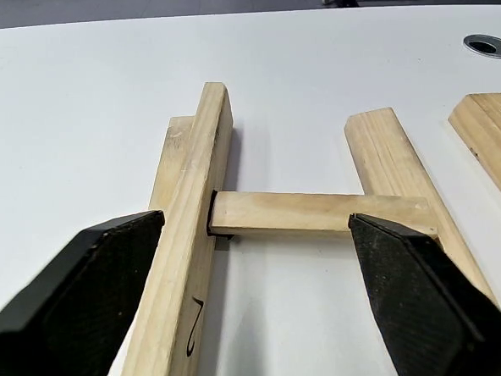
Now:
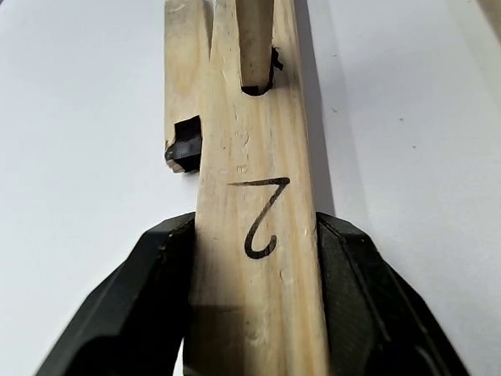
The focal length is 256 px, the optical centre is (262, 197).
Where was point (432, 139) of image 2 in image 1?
[335, 266]
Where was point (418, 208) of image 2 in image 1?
[324, 312]
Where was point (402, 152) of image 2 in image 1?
[318, 272]
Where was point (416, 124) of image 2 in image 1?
[327, 255]
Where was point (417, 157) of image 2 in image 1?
[326, 277]
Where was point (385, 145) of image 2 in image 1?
[309, 265]
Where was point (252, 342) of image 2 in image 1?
out of view
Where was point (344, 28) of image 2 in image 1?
[290, 177]
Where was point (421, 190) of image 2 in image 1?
[327, 300]
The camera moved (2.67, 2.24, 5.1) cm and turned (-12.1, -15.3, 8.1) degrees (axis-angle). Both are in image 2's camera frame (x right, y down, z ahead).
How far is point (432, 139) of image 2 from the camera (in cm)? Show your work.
Same point in image 1: (335, 266)
Lens distortion: small
Without the rotation = (335, 266) rotated by (12.1, 15.3, -8.1) degrees = (420, 198)
Shift in y = 198 - 139 = 59 px
Pixels from centre = 198 - 197 = 1 px
Depth = (focal length · move down - pixels from centre · move ahead) / shift = (256 · 2.24 - 1 · 5.1) / 59 = (573.44 - 5.1) / 59 = 568.34 / 59 = 9.6 cm
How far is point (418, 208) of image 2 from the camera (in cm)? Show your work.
Same point in image 1: (324, 312)
Lens distortion: small
Without the rotation = (324, 312) rotated by (12.1, 15.3, -8.1) degrees = (409, 246)
Shift in y = 246 - 208 = 38 px
Pixels from centre = 246 - 197 = 49 px
Depth = (focal length · move down - pixels from centre · move ahead) / shift = (256 · 2.24 - 49 · 5.1) / 38 = (573.44 - 249.9) / 38 = 323.54 / 38 = 8.5 cm
